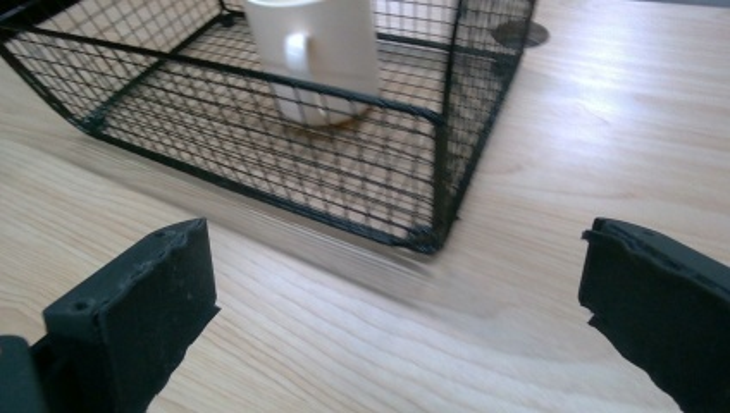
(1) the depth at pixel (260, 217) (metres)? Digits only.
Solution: 0.242
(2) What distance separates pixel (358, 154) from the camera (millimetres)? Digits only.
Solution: 262
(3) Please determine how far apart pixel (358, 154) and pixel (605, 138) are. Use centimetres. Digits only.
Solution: 16.6
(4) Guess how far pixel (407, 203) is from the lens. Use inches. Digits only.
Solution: 9.2
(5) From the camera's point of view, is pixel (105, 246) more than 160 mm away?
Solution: yes
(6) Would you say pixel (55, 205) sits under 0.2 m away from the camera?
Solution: no
